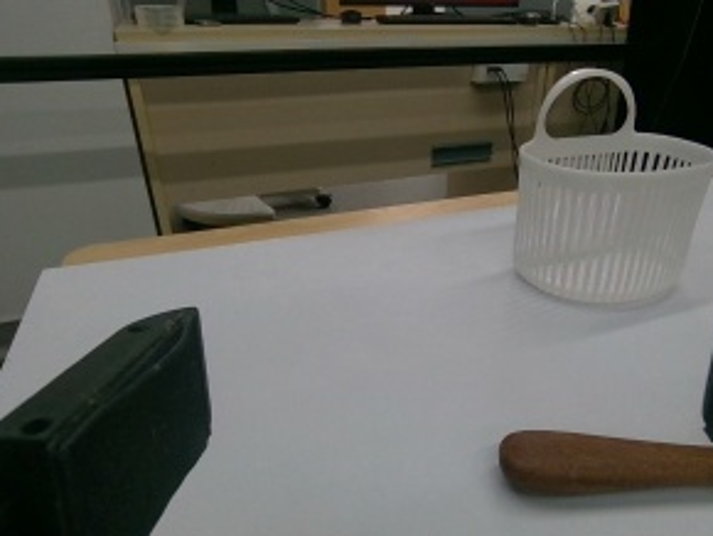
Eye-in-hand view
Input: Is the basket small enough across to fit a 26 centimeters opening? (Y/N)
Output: Y
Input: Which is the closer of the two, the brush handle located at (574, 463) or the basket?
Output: the brush handle
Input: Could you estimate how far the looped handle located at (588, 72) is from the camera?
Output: 38.0 centimeters
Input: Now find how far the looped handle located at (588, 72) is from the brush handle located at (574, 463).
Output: 28.7 centimeters
